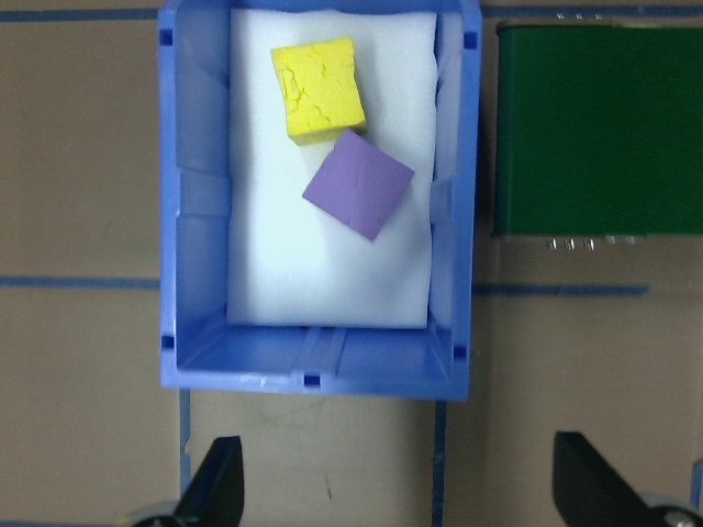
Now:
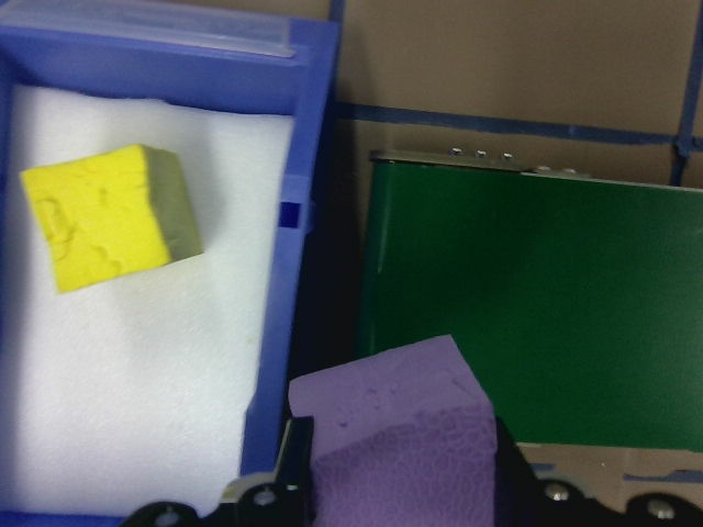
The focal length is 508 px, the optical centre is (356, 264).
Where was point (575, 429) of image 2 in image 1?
[684, 213]
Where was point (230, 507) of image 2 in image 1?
on the gripper
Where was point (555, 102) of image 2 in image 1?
out of view
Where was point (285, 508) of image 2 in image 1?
on the gripper
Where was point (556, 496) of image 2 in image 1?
on the gripper
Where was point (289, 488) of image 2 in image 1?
on the gripper
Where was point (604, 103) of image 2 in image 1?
out of view
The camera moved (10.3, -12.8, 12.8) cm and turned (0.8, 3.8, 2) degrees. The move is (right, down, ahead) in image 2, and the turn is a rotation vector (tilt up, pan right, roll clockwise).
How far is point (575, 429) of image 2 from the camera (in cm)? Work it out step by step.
Match in image 1: (684, 213)
Lens distortion: small
With the camera's turn undone = (684, 213) rotated by (-0.8, -3.8, -2) degrees = (636, 212)
Shift in y = 212 - 429 = -217 px
Pixels from centre = 212 - 264 = -52 px
Depth = (focal length * move down - pixels from centre * move ahead) / shift = (508 * (-12.8) - (-52) * 12.8) / (-217) = (-6502.4 - (-665.6)) / (-217) = -5836.8 / (-217) = 26.9 cm
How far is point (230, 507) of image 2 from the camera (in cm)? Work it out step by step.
Match in image 1: it moves with the camera, so can't triangulate
Depth ≈ 10.7 cm
